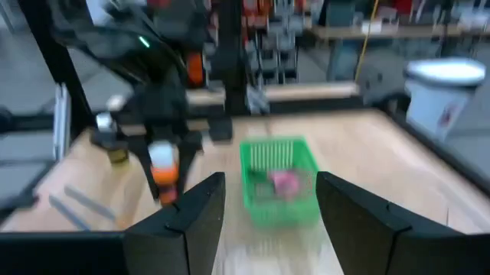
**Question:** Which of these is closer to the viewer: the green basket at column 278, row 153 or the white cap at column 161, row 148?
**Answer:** the white cap

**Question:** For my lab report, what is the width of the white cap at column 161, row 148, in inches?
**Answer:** 1.1 in

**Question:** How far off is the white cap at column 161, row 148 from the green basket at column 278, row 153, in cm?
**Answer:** 20.7 cm

